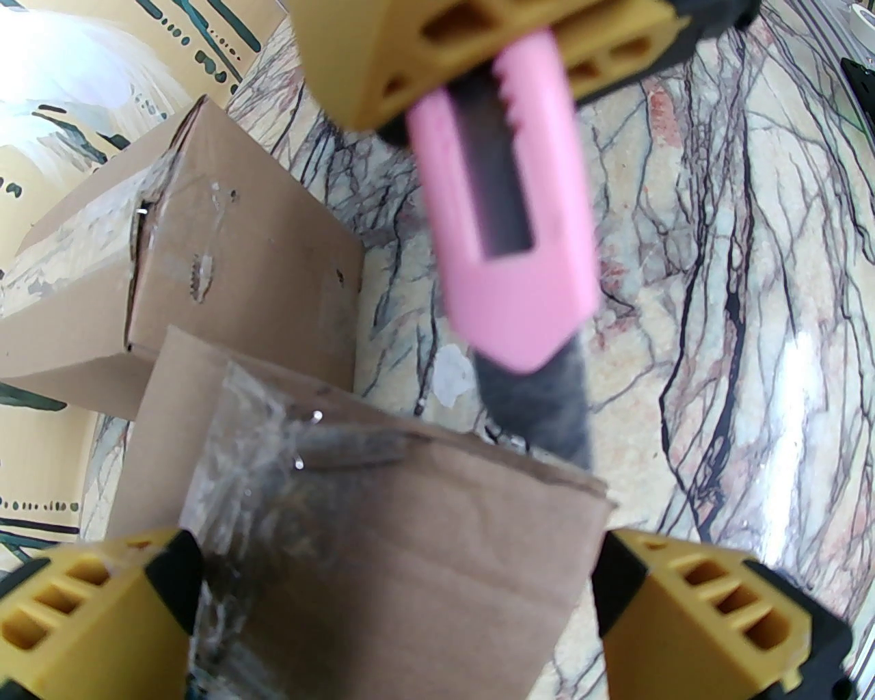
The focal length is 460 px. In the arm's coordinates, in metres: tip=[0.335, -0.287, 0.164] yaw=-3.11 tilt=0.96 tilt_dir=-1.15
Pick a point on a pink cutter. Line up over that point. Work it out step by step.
Pink cutter: pixel (517, 307)
Going straight down, the gripper lands at: (373, 546)
Gap right in the image ≈ 0.040 m
Gap up in the image ≈ 0.036 m
Image right, in the arm's axes = (cos(yaw), sin(yaw)) = (cos(-3.11), sin(-3.11)) = (-1.000, -0.032)
Image up, in the arm's axes = (-sin(yaw), cos(yaw)) = (0.032, -1.000)
Move = gap right · image right + gap up · image up = 0.040 · (-1.000, -0.032) + 0.036 · (0.032, -1.000) = (-0.039, -0.037) m
Goal = tip + move = (0.335, -0.287) + (-0.039, -0.037) = (0.296, -0.324) m
Distance to move = √((-0.039)² + (-0.037)²) = 0.054 m
Lined up before the move (within 0.02 m)? 0.054 ≥ 0.02, so no
